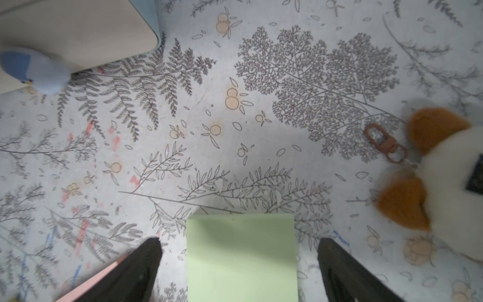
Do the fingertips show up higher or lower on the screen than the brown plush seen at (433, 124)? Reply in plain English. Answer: In the photo, the fingertips appear lower than the brown plush seen at (433, 124).
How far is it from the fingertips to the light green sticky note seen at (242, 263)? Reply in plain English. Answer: The separation between the fingertips and the light green sticky note seen at (242, 263) measures 24mm.
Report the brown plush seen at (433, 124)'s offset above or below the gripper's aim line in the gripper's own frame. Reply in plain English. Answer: In the gripper's frame, the vertical correction needed to align with the brown plush seen at (433, 124) is 54mm up.
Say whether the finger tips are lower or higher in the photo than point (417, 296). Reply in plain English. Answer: The finger tips are higher in the photo.
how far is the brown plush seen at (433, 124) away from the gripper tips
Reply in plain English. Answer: Measured from the fingertips, the brown plush seen at (433, 124) is 139mm away.
